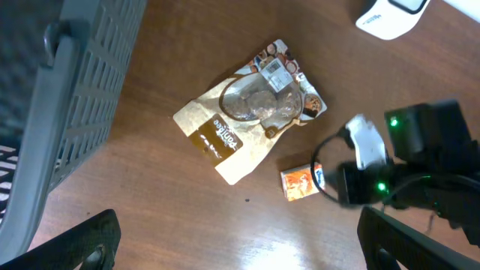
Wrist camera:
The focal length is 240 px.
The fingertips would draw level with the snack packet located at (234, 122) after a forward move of 30.5 cm.
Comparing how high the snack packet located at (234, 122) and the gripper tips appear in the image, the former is higher.
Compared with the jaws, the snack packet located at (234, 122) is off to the left.
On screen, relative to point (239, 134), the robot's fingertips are lower.
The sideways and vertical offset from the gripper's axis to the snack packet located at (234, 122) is 1.2 cm left and 8.8 cm down.
